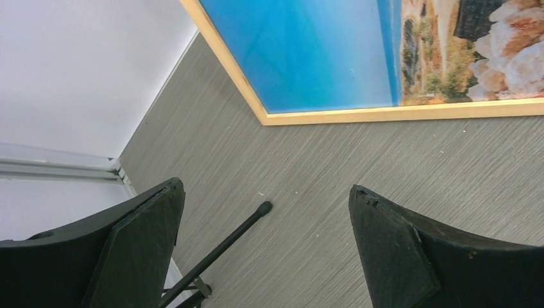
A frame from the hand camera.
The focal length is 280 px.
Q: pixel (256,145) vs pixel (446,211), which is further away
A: pixel (256,145)
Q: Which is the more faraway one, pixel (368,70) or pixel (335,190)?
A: pixel (335,190)
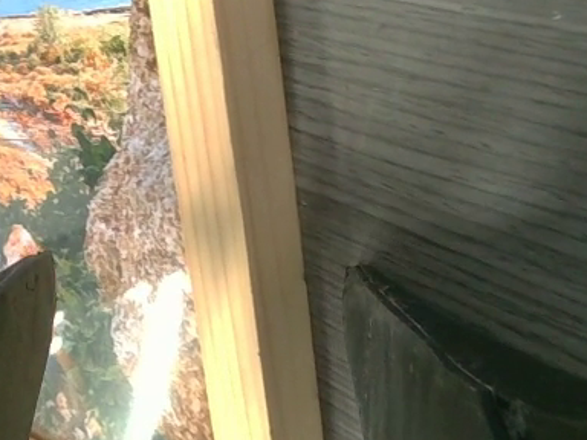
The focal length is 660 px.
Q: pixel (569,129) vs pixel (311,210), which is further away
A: pixel (311,210)
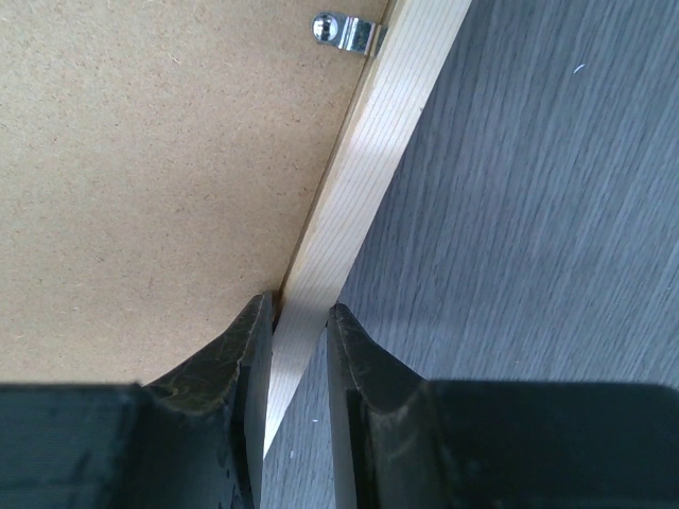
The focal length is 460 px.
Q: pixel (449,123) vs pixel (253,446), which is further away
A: pixel (449,123)
